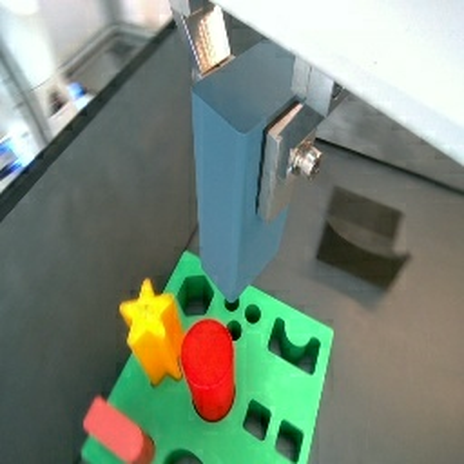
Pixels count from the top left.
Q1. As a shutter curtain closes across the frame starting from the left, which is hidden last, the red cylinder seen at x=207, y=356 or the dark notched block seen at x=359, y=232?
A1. the dark notched block

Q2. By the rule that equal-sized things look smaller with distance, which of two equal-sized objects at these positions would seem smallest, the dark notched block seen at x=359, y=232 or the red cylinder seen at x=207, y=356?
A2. the dark notched block

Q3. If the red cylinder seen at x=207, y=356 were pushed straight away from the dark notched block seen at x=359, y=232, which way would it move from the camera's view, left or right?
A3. left

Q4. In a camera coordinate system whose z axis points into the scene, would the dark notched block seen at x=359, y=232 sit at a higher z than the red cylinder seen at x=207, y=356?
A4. yes

